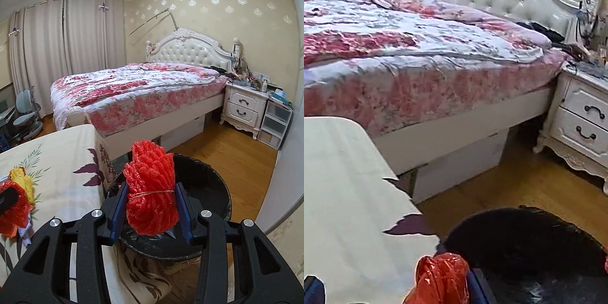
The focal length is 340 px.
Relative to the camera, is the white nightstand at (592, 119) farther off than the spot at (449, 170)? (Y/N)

Y

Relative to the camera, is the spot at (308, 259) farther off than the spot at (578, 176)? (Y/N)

N

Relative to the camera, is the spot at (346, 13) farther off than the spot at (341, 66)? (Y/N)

Y

